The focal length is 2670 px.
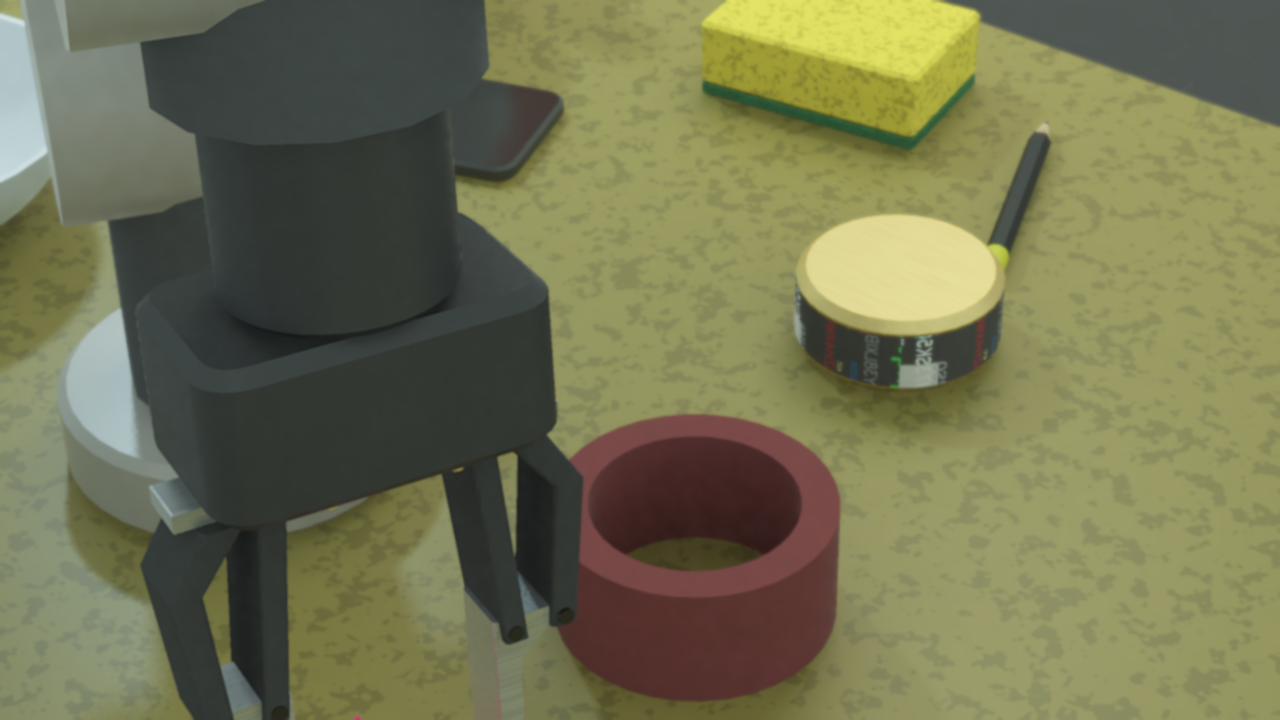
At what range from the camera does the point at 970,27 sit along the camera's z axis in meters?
1.25

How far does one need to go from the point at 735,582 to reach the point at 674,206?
0.32 m

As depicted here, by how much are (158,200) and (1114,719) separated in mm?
379

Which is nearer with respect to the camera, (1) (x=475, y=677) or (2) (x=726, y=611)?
(1) (x=475, y=677)

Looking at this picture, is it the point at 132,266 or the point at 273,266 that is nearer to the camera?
the point at 273,266

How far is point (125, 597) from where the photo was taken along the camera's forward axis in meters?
0.98

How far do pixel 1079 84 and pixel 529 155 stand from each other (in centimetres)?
26.8

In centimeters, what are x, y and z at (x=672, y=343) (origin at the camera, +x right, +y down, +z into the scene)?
(1.3, -0.7, 110.6)

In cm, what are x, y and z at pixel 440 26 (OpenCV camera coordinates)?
(-4.5, -7.5, 59.7)

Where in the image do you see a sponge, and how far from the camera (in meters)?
[844, 62], 1.219 meters

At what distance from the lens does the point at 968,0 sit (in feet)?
10.71

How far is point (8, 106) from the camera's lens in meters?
1.23

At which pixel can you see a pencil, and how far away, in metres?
(1019, 194), 1.176 metres

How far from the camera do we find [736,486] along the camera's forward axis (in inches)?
38.79

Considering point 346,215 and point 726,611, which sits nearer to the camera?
point 346,215

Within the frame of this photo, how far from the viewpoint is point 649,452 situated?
976mm

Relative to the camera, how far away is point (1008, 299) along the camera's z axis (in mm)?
1129

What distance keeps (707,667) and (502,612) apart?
0.746 feet

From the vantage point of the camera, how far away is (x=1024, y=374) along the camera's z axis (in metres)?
1.08
